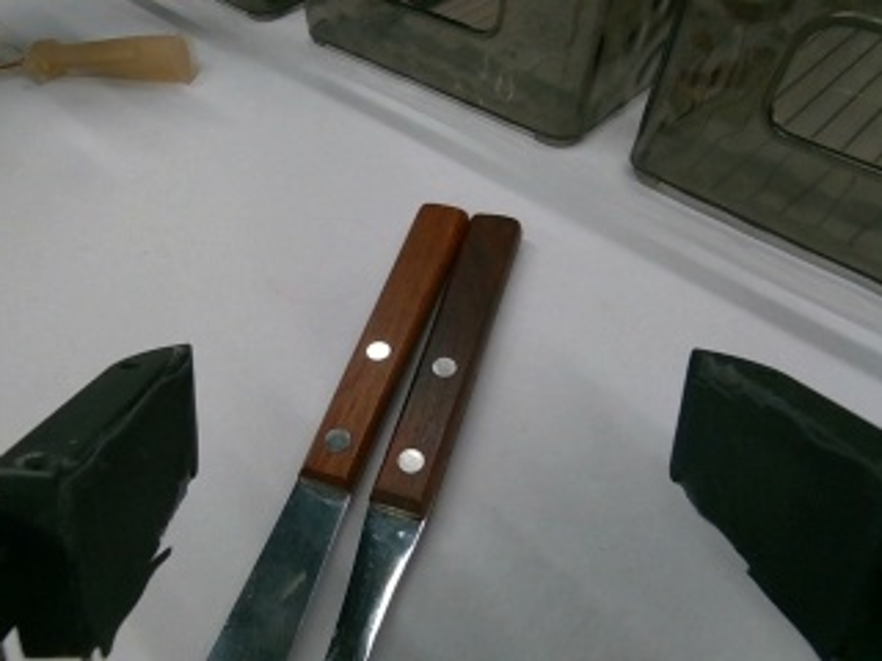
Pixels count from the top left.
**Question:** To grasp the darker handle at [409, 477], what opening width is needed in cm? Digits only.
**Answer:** 1.4

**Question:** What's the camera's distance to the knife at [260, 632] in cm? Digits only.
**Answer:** 11.4

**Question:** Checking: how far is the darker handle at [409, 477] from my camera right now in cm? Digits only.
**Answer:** 12.9

